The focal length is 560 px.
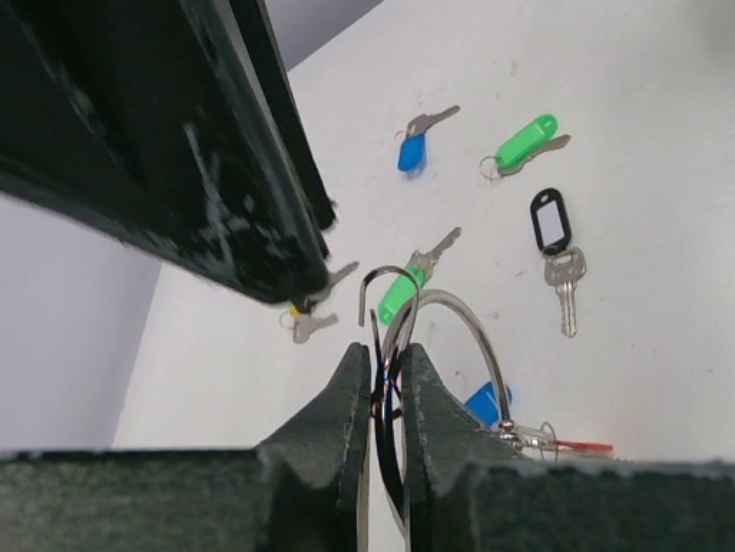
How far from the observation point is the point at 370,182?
19.50 inches

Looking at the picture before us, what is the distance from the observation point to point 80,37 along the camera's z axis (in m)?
0.081

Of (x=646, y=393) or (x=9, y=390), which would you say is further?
(x=9, y=390)

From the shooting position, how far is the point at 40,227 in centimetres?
69.6

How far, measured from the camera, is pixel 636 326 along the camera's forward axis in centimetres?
28.0

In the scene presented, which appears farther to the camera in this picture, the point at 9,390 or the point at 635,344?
the point at 9,390

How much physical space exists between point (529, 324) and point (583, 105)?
0.151 metres

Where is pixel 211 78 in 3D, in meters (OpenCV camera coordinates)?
(-0.023, -0.029, 0.085)

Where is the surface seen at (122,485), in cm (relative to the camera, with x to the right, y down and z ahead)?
(-1.5, 1.3, 3.4)

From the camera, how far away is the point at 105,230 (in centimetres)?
9.4

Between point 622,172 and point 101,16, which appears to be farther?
point 622,172

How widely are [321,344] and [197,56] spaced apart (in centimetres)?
38.4

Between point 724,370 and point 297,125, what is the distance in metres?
0.225

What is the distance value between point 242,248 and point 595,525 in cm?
7.8

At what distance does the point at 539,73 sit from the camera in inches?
15.78

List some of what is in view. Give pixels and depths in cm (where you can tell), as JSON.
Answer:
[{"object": "keyring", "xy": [467, 314]}, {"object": "green-capped key", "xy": [526, 142], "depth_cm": 37.8}, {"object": "blue cap", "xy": [483, 400]}, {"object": "black-tagged key", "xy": [553, 240], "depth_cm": 33.2}, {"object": "blue-capped key", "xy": [414, 152], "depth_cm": 45.3}]

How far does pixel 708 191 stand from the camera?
28.1 centimetres

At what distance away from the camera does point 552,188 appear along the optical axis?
349 millimetres
